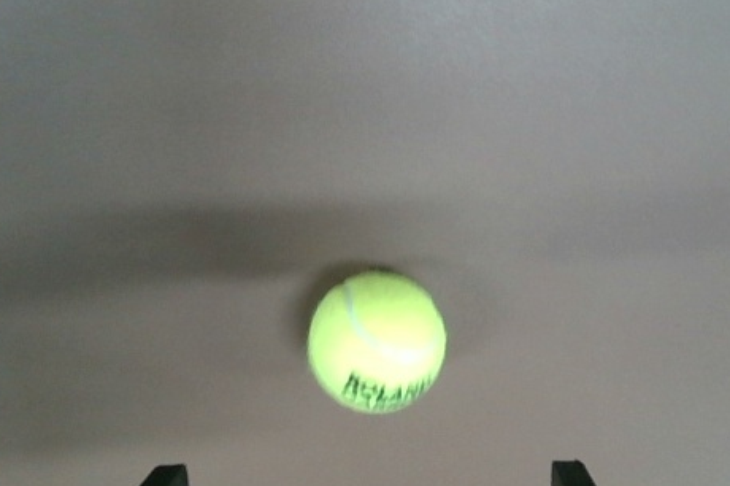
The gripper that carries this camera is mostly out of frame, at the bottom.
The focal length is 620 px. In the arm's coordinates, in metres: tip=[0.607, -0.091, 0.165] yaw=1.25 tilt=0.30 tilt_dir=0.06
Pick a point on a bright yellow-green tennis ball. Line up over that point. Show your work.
Bright yellow-green tennis ball: at (378, 334)
Spot straight below the gripper: (349, 242)
Gap right in the image ≈ 0.010 m
Gap up in the image ≈ -0.023 m
Image right, in the arm's axes = (cos(yaw), sin(yaw)) = (cos(1.25), sin(1.25)) = (0.315, 0.949)
Image up, in the arm's axes = (-sin(yaw), cos(yaw)) = (-0.949, 0.315)
Move = gap right * image right + gap up * image up = 0.010 * (0.315, 0.949) + (-0.023) * (-0.949, 0.315) = (0.025, 0.002) m
Goal = tip + move = (0.607, -0.091) + (0.025, 0.002) = (0.632, -0.089) m
Distance to move = sqrt(0.025^2 + 0.002^2) = 0.025 m
Lined up already (within 0.02 m)? 0.025 >= 0.02, so no
